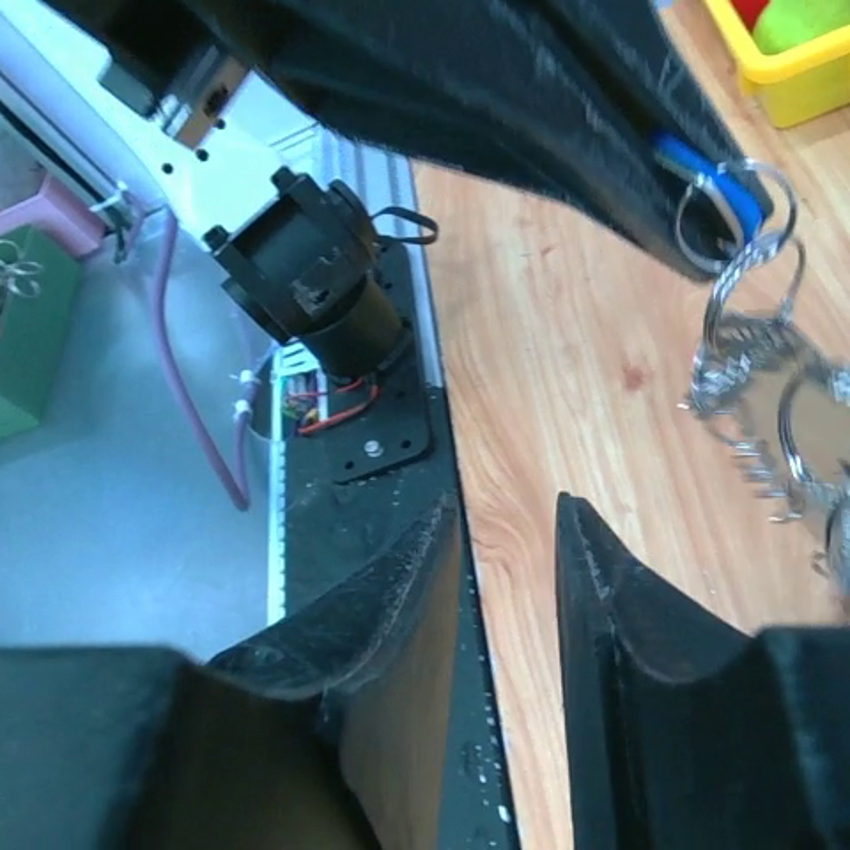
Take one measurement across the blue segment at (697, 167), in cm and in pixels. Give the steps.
Physical size ≈ 2.0 cm
Opposite edges: (660, 133), (760, 226)
Size in pixels = √((760 − 660)² + (226 − 133)²) = 137 px
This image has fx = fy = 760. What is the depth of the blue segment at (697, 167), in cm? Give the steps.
Distance from the camera = focal length × physical size ÷ size in pixels = 760 × 2.0 ÷ 137 = 11.1 cm
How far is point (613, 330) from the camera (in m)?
0.47
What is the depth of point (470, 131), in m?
0.13
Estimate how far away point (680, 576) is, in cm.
38.0
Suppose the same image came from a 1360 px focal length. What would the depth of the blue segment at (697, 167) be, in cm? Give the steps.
Distance from the camera = focal length × physical size ÷ size in pixels = 1360 × 2.0 ÷ 137 = 19.9 cm
